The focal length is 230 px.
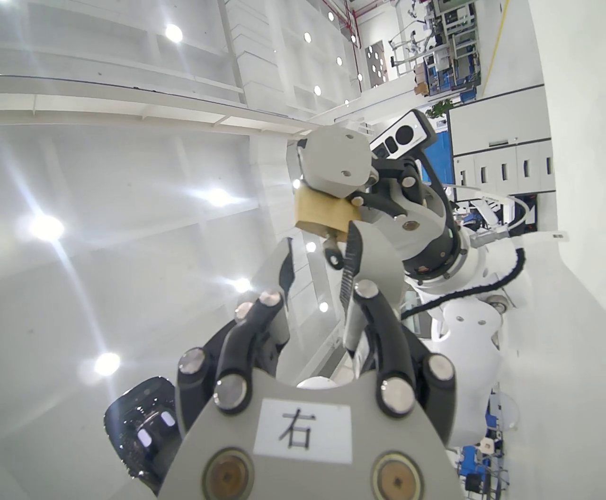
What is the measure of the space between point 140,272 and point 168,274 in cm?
34.5

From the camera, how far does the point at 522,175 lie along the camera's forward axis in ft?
5.321

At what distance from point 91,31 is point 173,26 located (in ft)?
3.636

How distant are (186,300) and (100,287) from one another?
1036 mm

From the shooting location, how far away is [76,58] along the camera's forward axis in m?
2.324

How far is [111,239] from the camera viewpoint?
2645 millimetres

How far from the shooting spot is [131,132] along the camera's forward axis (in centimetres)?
278.1

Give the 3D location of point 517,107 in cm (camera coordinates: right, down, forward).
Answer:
(149.4, -89.5, 152.6)

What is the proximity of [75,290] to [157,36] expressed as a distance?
351.0 cm

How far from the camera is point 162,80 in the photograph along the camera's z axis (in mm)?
3023

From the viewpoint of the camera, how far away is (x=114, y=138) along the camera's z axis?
8.745ft

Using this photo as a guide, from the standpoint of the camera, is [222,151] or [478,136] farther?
[222,151]

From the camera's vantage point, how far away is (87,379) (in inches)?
92.54

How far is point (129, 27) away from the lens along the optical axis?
2.702 m

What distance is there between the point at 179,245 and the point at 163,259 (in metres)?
0.275

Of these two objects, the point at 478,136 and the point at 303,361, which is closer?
the point at 478,136

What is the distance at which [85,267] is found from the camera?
2.451 meters

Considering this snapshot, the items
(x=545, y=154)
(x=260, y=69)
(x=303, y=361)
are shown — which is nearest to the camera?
(x=545, y=154)

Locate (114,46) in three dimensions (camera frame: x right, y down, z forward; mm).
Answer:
(-2436, -2367, 2604)

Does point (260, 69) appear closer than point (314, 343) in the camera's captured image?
Yes

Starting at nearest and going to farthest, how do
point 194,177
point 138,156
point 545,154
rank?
point 545,154, point 138,156, point 194,177

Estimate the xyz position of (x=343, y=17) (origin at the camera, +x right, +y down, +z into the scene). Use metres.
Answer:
(0.963, -5.609, 5.675)

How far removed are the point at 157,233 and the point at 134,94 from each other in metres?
1.660
